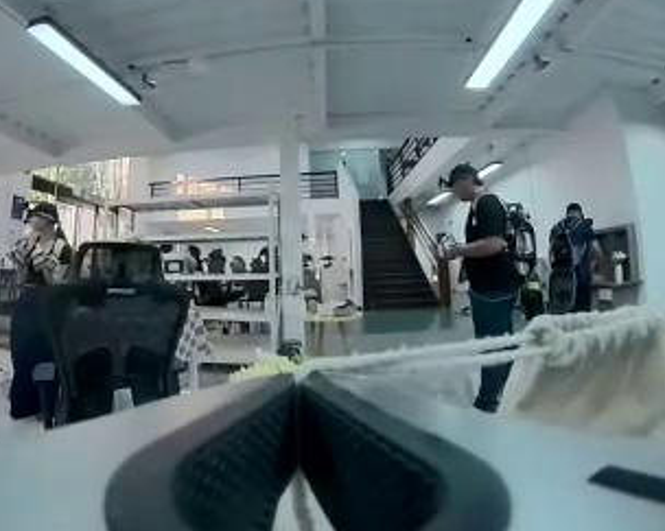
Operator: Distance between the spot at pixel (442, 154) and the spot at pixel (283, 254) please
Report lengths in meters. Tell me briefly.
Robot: roughly 2.83 m
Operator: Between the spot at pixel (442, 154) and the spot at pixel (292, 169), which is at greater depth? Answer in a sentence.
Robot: It's the spot at pixel (442, 154).
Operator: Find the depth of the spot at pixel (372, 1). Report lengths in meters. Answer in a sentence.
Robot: I'd say 1.86 m.
